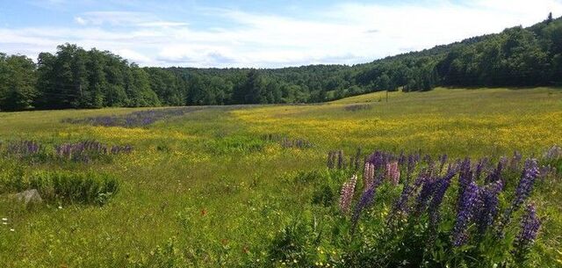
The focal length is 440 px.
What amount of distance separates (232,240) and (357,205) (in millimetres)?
2707

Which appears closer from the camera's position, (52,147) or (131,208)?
(131,208)

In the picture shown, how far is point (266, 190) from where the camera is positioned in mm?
11227

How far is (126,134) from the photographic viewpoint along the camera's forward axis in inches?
1101

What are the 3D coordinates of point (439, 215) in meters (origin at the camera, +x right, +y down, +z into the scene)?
(1.64, 0.84, 4.53)

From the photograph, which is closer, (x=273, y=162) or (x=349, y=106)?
(x=273, y=162)

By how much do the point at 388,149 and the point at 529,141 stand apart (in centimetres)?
612

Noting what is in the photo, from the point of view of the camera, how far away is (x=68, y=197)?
990 centimetres

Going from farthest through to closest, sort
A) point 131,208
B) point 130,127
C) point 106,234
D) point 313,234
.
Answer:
point 130,127, point 131,208, point 106,234, point 313,234

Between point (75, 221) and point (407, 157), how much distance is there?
372 inches

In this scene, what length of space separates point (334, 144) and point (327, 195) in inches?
518

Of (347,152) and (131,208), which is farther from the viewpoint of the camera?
(347,152)

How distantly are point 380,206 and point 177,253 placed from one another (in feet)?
12.7

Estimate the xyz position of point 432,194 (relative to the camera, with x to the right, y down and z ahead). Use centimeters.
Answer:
(171, 68, 495)

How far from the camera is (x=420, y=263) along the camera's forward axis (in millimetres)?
4457

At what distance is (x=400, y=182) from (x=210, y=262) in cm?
619

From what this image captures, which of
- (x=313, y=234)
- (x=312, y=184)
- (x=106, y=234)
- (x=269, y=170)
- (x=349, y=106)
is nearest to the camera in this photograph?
(x=313, y=234)

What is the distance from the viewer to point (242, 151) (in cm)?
1944

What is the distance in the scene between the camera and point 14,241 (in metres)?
6.96

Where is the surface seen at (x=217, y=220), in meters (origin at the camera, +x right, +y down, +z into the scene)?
(-1.22, 1.65, 8.38)

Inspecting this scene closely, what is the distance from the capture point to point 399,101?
66.2 m

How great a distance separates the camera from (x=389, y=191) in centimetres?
885

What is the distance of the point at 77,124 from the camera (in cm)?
3672
